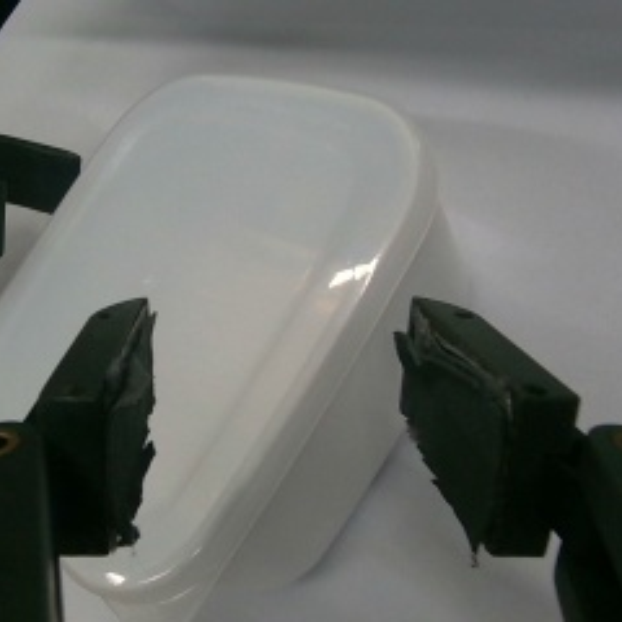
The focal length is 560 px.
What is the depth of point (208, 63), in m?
0.28
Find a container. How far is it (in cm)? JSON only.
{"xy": [229, 234], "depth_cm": 13.3}
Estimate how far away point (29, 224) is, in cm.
31.4
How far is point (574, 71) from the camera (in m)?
0.17
